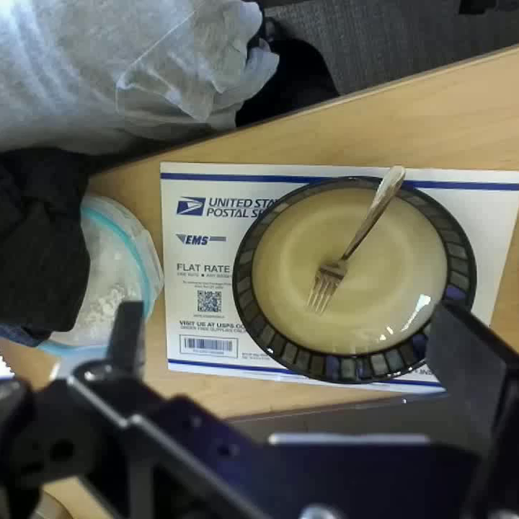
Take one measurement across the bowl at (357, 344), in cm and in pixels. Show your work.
Real size ≈ 21.1 cm
Opposite edges: (279, 363), (422, 192)
Size in pixels = √((422 − 279)² + (363 − 192)²) = 223 px
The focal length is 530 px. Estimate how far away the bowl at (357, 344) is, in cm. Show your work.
Distance from the camera = focal length × real size ÷ size in pixels = 530 × 21.1 ÷ 223 = 50.1 cm
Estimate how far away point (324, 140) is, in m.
0.464
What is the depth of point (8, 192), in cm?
41.5
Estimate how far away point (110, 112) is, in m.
0.420
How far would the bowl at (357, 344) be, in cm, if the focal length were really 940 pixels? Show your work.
Distance from the camera = focal length × real size ÷ size in pixels = 940 × 21.1 ÷ 223 = 88.9 cm
